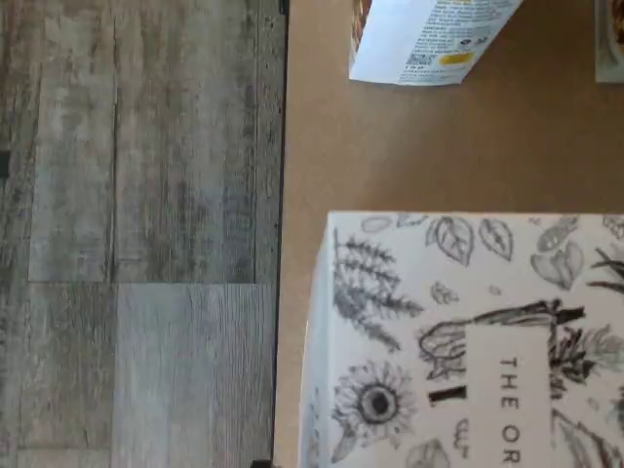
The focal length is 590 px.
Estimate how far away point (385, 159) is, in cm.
29.8
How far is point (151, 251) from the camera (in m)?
0.361
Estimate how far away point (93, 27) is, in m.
0.375
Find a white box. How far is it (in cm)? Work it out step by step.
Position in the image: (421, 43)
Edges: (351, 42), (489, 42)
Apparent size = 489 - 351 = 138 px
Physical size: about 6.1 cm
Depth = focal length * physical size / apparent size = 590 * 6.1 / 138 = 26.1 cm
